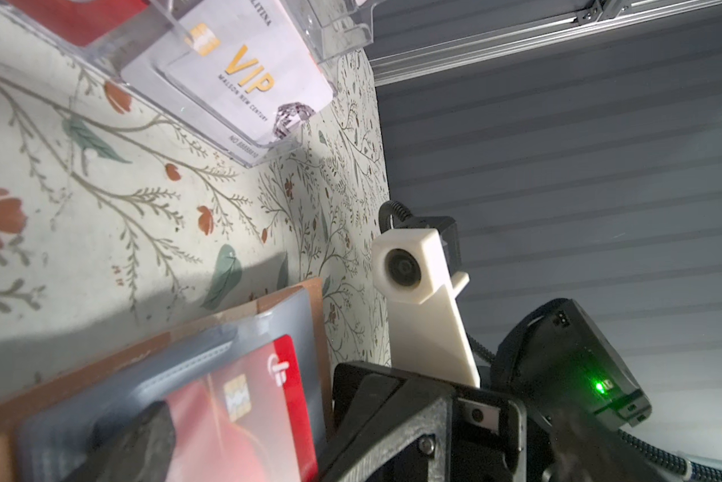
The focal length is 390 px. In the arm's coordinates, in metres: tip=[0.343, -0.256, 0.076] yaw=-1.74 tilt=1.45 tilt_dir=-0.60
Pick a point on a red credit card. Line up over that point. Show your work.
Red credit card: pixel (243, 469)
Where the gripper would land: (193, 435)
Offset right in the picture: about 0.022 m
Offset up in the picture: about -0.005 m
Picture right, in the arm's axes = (cos(yaw), sin(yaw)) = (cos(-1.74), sin(-1.74)) = (-0.168, -0.986)
Picture up, in the arm's axes = (-sin(yaw), cos(yaw)) = (0.986, -0.168)
Move = offset right * picture right + offset up * picture up = 0.022 * (-0.168, -0.986) + (-0.005) * (0.986, -0.168) = (-0.009, -0.021) m
Target = tip + move = (0.343, -0.256) + (-0.009, -0.021) = (0.334, -0.277) m
Distance to move = sqrt((-0.009)^2 + (-0.021)^2) = 0.023 m
Lined up before moving (within 0.02 m)? 0.023 >= 0.02, so no
